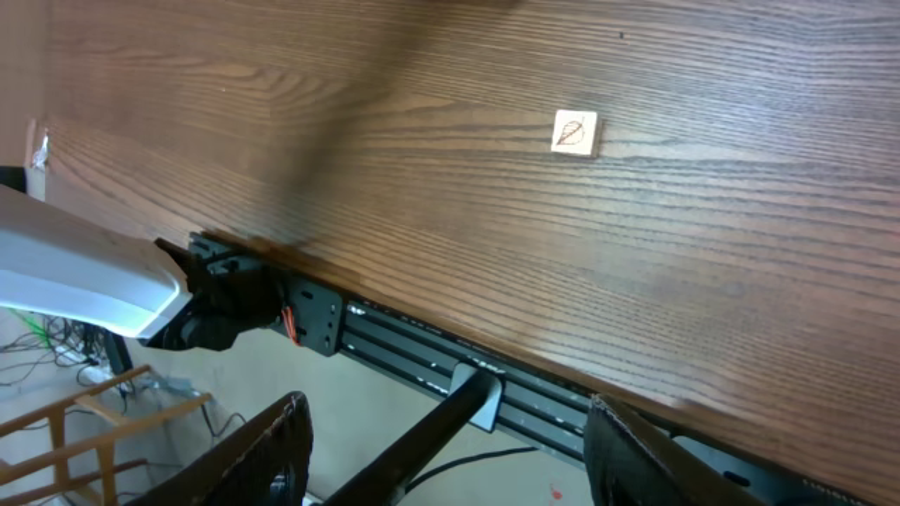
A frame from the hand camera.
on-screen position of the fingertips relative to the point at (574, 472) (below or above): above
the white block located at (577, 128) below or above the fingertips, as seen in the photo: above
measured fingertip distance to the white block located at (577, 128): 283 mm
